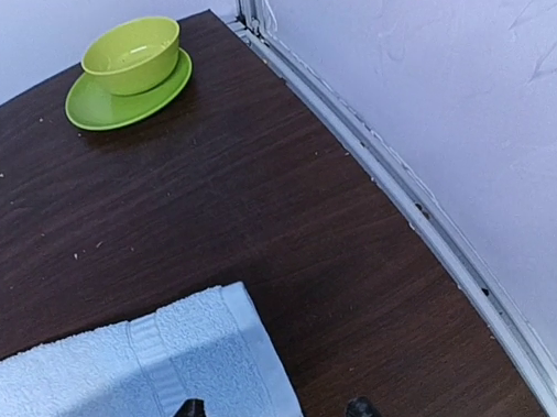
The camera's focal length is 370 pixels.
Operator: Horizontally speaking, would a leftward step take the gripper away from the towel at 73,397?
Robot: No.
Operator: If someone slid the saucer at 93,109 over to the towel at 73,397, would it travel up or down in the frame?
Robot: Down.
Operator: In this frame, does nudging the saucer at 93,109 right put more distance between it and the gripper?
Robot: No.
